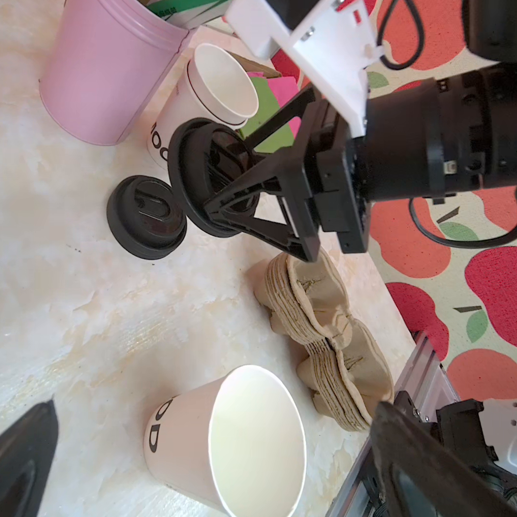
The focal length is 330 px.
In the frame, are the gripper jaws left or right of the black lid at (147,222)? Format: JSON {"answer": "right"}
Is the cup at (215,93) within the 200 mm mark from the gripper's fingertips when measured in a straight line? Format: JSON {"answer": false}
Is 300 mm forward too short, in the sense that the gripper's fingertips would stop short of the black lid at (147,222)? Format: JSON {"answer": false}
